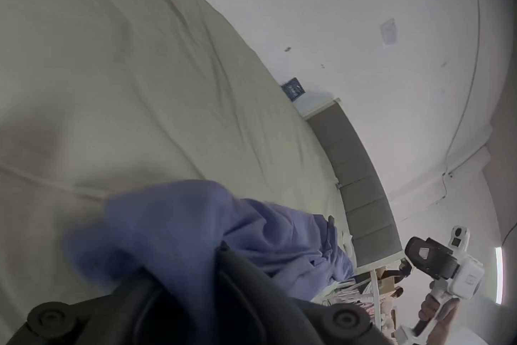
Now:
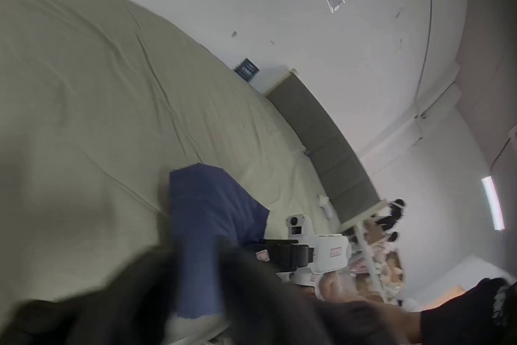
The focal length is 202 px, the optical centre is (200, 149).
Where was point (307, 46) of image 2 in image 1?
[357, 79]
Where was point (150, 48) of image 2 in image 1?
[218, 42]
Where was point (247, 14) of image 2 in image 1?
[306, 35]
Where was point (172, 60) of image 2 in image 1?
[235, 59]
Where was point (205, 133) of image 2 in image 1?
[260, 134]
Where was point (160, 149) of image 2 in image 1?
[225, 133]
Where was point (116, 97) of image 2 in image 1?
[190, 70]
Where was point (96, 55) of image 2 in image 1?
[174, 27]
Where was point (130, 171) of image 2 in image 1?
[197, 142]
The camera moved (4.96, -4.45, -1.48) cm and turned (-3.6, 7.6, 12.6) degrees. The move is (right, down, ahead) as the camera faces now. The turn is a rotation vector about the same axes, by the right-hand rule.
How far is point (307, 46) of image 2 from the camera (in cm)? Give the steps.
Match in image 1: (357, 79)
Lens distortion: too large to triangulate
Estimated depth ≈ 127.8 cm
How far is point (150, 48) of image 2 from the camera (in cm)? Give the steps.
Match in image 1: (218, 42)
Lens distortion: too large to triangulate
Estimated depth ≈ 47.7 cm
